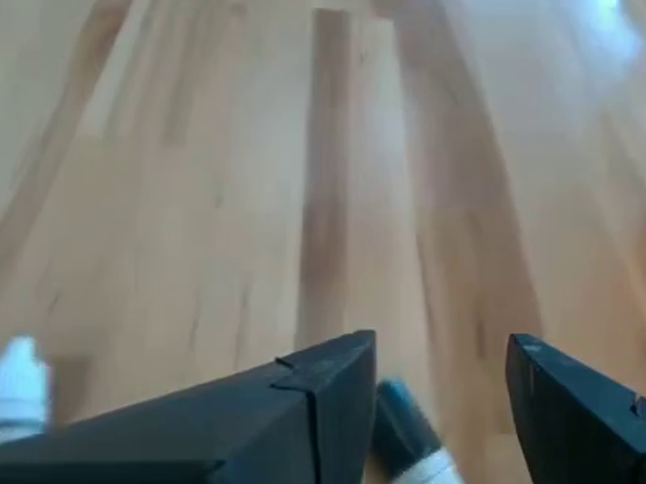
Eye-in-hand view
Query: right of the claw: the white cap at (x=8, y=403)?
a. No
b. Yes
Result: a. No
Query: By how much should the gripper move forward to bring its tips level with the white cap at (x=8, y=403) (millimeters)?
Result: 7mm
